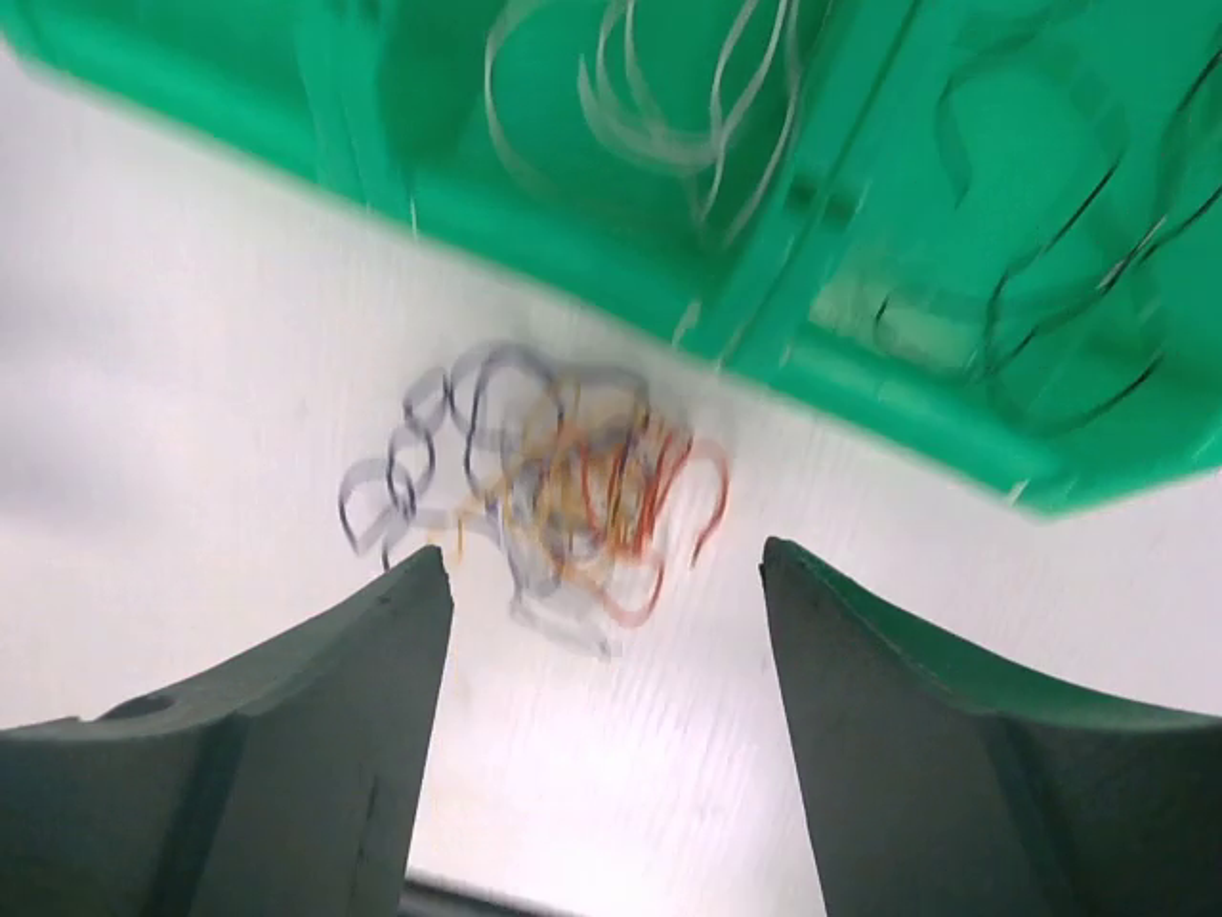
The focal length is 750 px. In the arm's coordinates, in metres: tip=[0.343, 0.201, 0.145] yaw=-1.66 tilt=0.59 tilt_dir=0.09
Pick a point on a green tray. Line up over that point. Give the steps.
Green tray: pixel (948, 234)
Going straight down, the gripper lands at: (655, 407)
Gap right in the picture ≈ 0.096 m
Gap up in the picture ≈ 0.062 m
Picture right, in the arm's axes = (cos(yaw), sin(yaw)) = (cos(-1.66), sin(-1.66)) = (-0.089, -0.996)
Picture up, in the arm's axes = (-sin(yaw), cos(yaw)) = (0.996, -0.089)
Move = gap right × picture right + gap up × picture up = 0.096 × (-0.089, -0.996) + 0.062 × (0.996, -0.089) = (0.053, -0.101) m
Goal = tip + move = (0.343, 0.201) + (0.053, -0.101) = (0.396, 0.100) m
Distance to move = √(0.053² + (-0.101)²) = 0.114 m
Already lined up (within 0.02 m)? 0.114 ≥ 0.02, so no
